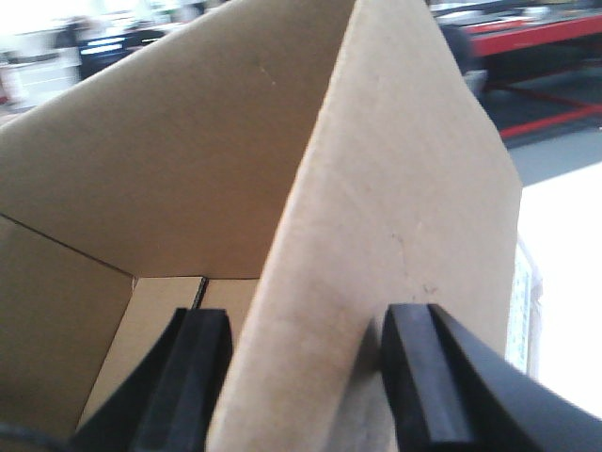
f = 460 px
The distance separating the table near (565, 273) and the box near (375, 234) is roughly 51.8 centimetres.
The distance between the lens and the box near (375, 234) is 11.9 centimetres.
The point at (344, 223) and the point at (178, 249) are 30.2 centimetres apart.
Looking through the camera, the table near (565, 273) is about 54.5 centimetres away.
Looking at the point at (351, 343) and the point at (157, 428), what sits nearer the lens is the point at (157, 428).
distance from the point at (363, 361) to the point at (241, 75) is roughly 14.2 centimetres
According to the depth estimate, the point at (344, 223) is 10.8 centimetres from the camera.
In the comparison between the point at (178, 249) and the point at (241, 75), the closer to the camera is the point at (241, 75).
